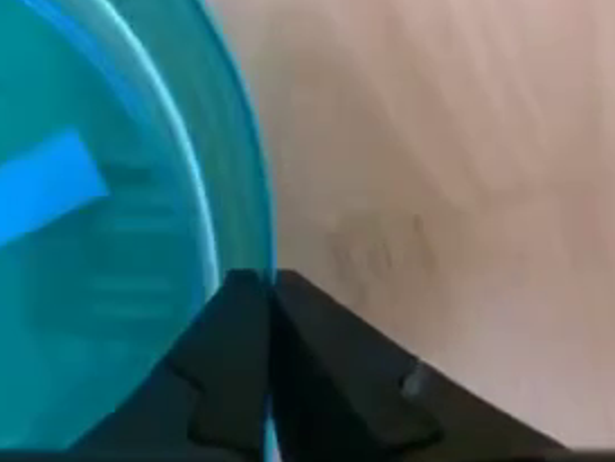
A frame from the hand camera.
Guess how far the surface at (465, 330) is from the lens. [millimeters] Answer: 123
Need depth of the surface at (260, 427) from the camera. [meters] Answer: 0.064
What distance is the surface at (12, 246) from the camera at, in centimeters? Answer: 11.9
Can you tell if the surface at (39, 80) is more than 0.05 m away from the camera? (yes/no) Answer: Yes.
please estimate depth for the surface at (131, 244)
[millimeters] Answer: 119
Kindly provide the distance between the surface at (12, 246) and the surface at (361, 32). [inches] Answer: 2.7
